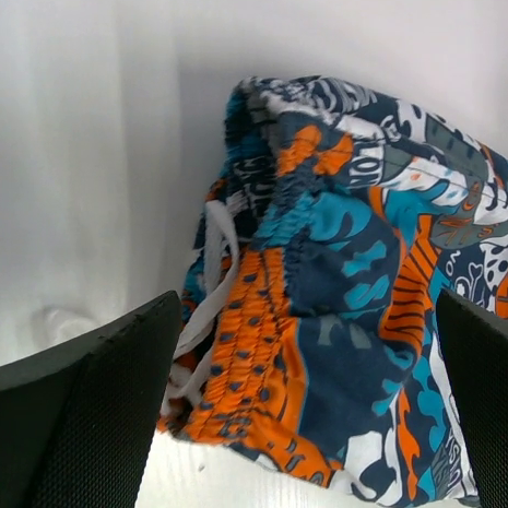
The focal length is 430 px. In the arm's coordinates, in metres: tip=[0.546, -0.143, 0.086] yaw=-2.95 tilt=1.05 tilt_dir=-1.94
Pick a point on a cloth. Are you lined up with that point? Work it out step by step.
Cloth: pixel (365, 207)
Spot straight below the gripper: (215, 279)
Error right in the picture: about 0.073 m
Error up in the picture: about 0.033 m
Picture right, in the arm's axes = (cos(yaw), sin(yaw)) = (cos(-2.95), sin(-2.95)) = (-0.982, -0.190)
Picture up, in the arm's axes = (-sin(yaw), cos(yaw)) = (0.190, -0.982)
Move = error right * picture right + error up * picture up = 0.073 * (-0.982, -0.190) + 0.033 * (0.190, -0.982) = (-0.065, -0.046) m
Goal = tip + move = (0.546, -0.143) + (-0.065, -0.046) = (0.481, -0.189) m
Length of the move = sqrt((-0.065)^2 + (-0.046)^2) = 0.080 m
Lined up (within 0.02 m)? 0.080 >= 0.02, so no
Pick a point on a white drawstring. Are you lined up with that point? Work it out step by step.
White drawstring: pixel (188, 382)
Spot straight below the gripper: (215, 279)
Error right in the picture: about -0.014 m
Error up in the picture: about -0.045 m
Picture right, in the arm's axes = (cos(yaw), sin(yaw)) = (cos(-2.95), sin(-2.95)) = (-0.982, -0.190)
Picture up, in the arm's axes = (-sin(yaw), cos(yaw)) = (0.190, -0.982)
Move = error right * picture right + error up * picture up = -0.014 * (-0.982, -0.190) + (-0.045) * (0.190, -0.982) = (0.005, 0.047) m
Goal = tip + move = (0.546, -0.143) + (0.005, 0.047) = (0.551, -0.096) m
Length of the move = sqrt(0.005^2 + 0.047^2) = 0.047 m
Lined up (within 0.02 m)? 0.047 >= 0.02, so no
